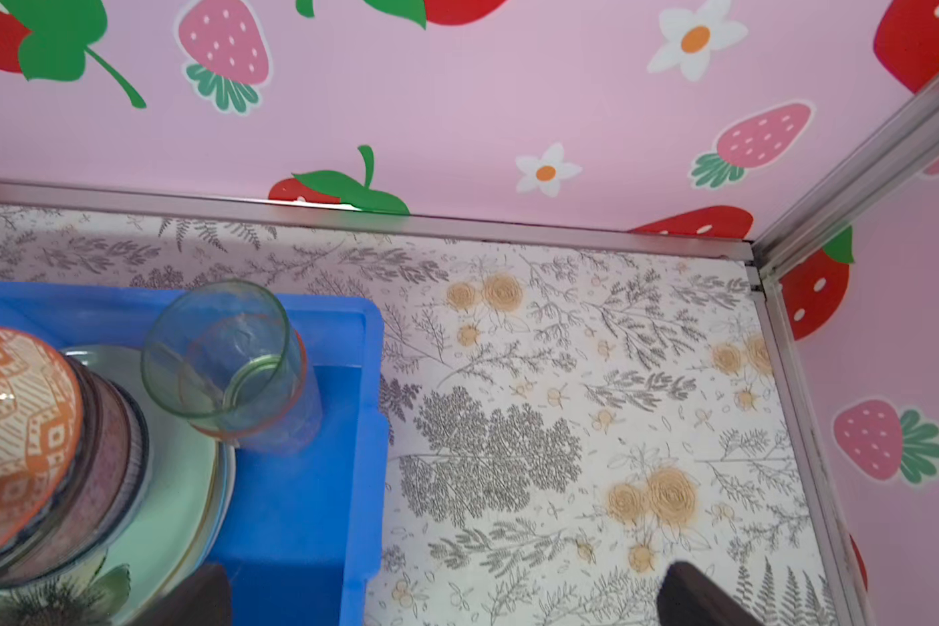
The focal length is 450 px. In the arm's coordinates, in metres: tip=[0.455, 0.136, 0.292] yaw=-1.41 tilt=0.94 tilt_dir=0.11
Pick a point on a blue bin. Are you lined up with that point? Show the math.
Blue bin: at (298, 544)
Where the gripper would land, going straight down: (413, 585)
Gap right in the picture ≈ -0.087 m
Gap up in the picture ≈ 0.026 m
Picture right, in the arm's axes = (cos(yaw), sin(yaw)) = (cos(-1.41), sin(-1.41)) = (0.160, -0.987)
Picture up, in the arm's axes = (-sin(yaw), cos(yaw)) = (0.987, 0.160)
Move = gap right × picture right + gap up × picture up = -0.087 × (0.160, -0.987) + 0.026 × (0.987, 0.160) = (0.012, 0.090) m
New position = tip + move = (0.455, 0.136) + (0.012, 0.090) = (0.467, 0.226) m
Length of the move = √(0.012² + 0.090²) = 0.091 m
Lined up (within 0.02 m)? 0.091 ≥ 0.02, so no
